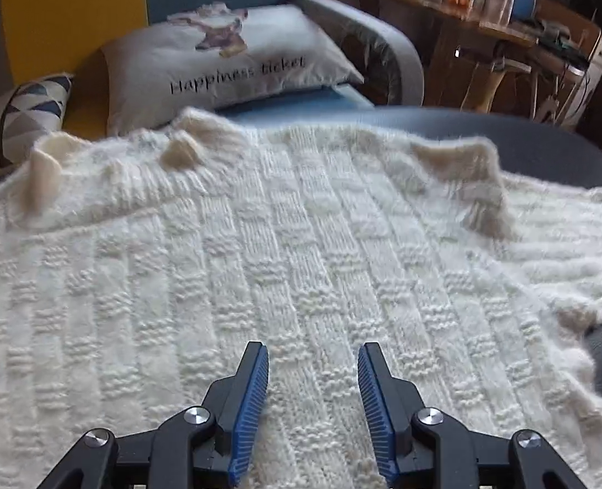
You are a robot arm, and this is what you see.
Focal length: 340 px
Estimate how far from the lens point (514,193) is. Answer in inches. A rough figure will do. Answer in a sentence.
Looking through the camera, point (514,193) is about 8 in away.

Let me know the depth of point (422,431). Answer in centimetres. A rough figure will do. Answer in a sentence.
The estimated depth of point (422,431) from the camera is 7 cm.

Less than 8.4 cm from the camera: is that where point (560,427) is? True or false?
False.

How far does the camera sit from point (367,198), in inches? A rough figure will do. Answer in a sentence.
Looking through the camera, point (367,198) is about 8 in away.

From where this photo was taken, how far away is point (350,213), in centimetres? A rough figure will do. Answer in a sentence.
Point (350,213) lies at roughly 18 cm from the camera.

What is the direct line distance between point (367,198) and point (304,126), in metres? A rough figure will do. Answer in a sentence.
Measured in 3D, the distance from point (367,198) to point (304,126) is 0.08 m.

